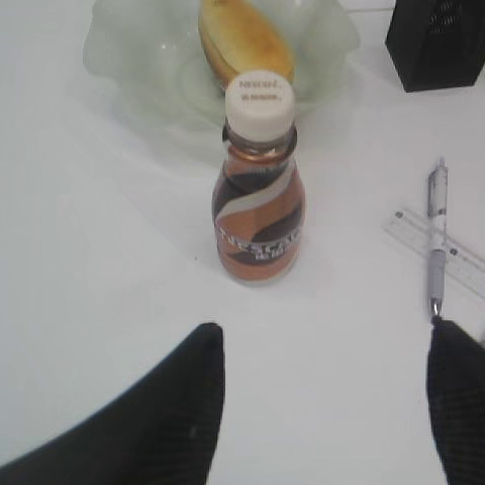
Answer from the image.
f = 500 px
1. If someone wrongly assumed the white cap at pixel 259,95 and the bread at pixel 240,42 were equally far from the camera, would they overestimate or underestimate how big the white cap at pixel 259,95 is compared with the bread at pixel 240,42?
Overestimate.
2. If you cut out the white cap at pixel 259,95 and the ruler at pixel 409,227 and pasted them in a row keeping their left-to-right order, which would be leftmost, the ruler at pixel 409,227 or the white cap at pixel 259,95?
The white cap.
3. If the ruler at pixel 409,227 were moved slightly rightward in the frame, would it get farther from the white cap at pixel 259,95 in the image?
Yes.
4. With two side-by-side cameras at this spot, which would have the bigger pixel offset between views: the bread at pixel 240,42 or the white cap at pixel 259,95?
The white cap.
